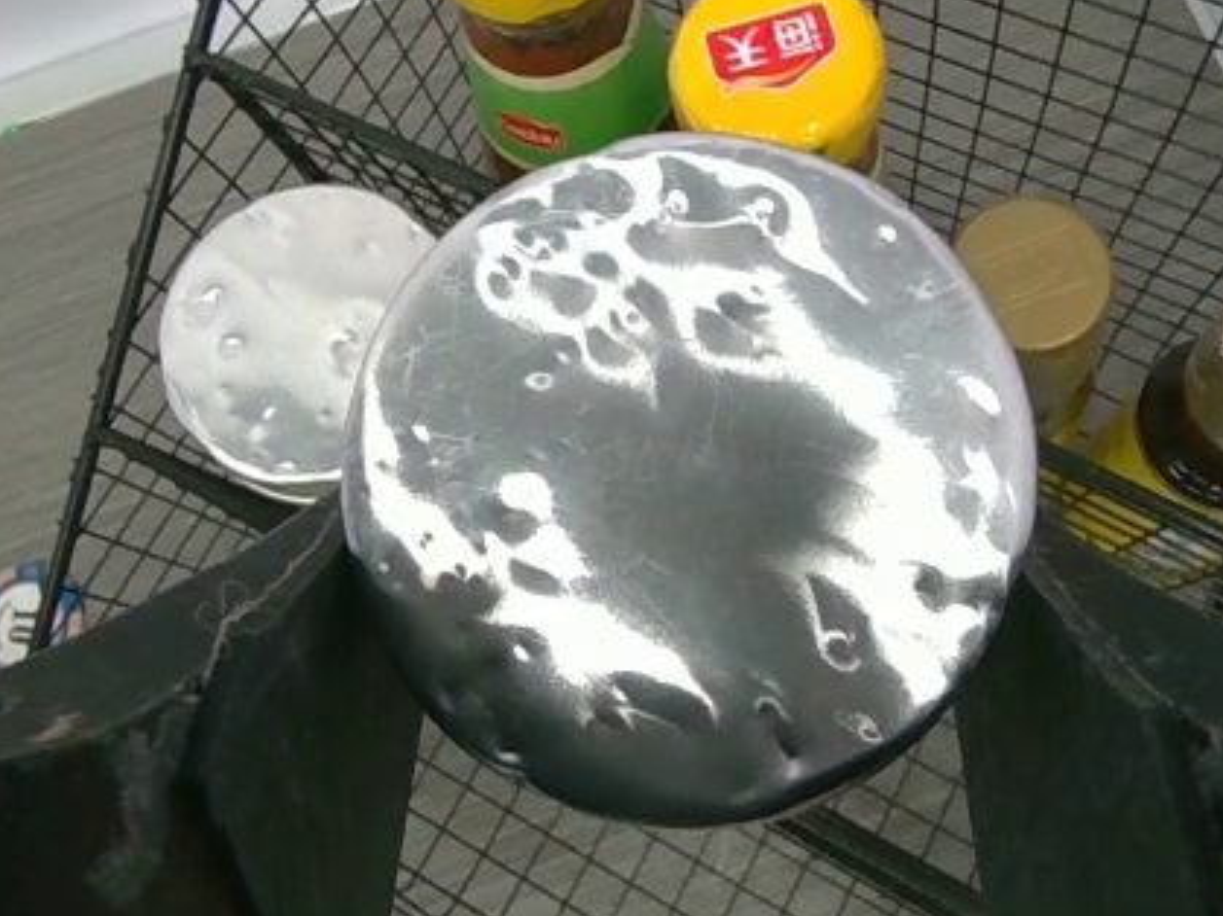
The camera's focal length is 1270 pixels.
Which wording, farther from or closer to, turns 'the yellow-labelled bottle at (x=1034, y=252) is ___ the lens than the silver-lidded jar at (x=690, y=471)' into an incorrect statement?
closer to
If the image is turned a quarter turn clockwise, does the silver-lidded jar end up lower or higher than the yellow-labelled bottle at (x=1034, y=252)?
higher
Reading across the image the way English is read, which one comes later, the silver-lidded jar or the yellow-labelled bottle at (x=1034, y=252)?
the yellow-labelled bottle
